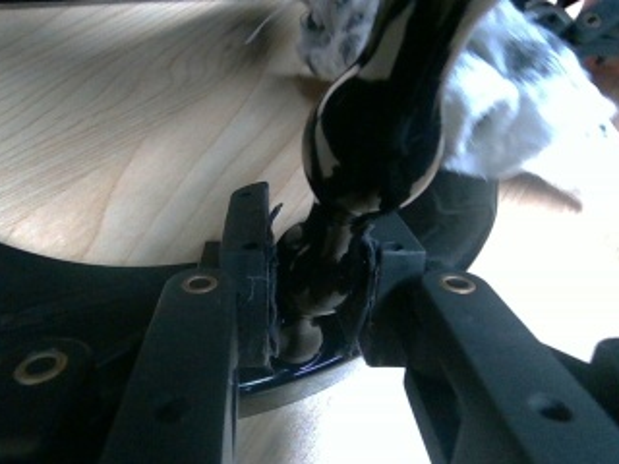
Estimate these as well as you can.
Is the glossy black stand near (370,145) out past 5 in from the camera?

No.

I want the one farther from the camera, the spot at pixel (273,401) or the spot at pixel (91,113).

spot at pixel (91,113)

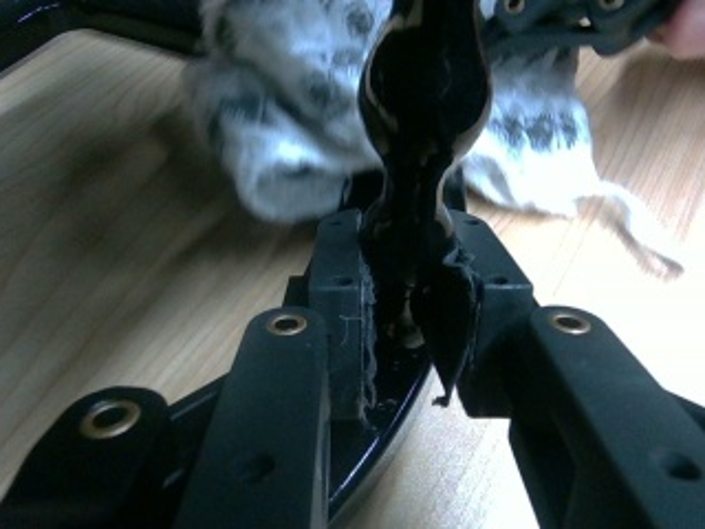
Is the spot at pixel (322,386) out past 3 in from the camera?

No.

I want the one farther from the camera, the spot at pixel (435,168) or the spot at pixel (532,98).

spot at pixel (532,98)

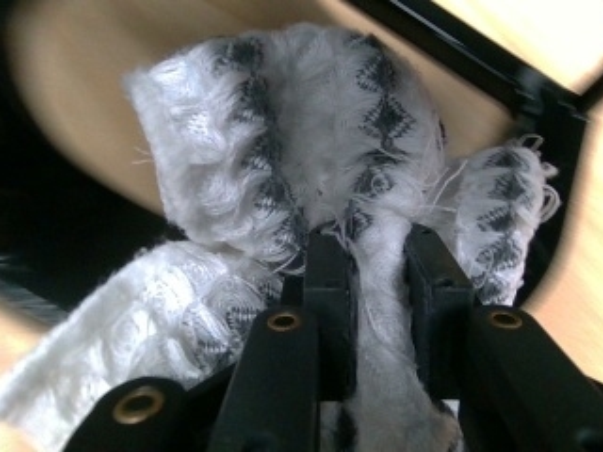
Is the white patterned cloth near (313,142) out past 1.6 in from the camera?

Yes.

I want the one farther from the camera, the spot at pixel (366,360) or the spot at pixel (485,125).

spot at pixel (485,125)

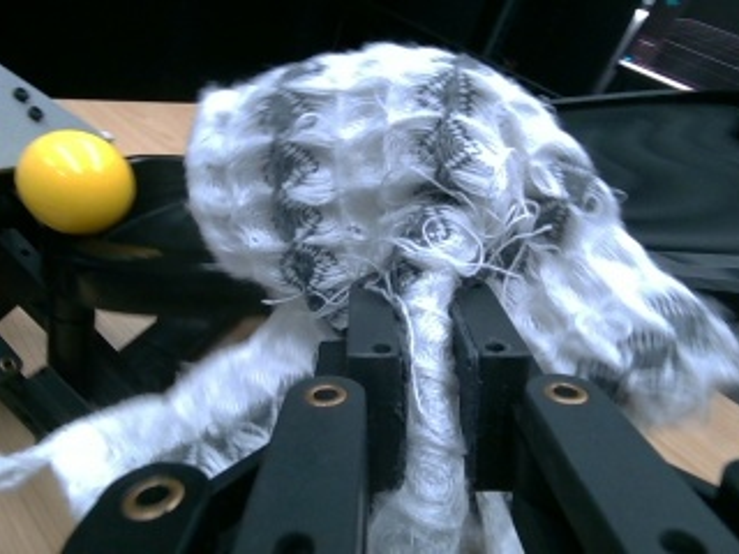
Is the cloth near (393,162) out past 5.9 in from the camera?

No.

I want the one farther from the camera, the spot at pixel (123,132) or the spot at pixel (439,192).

spot at pixel (123,132)

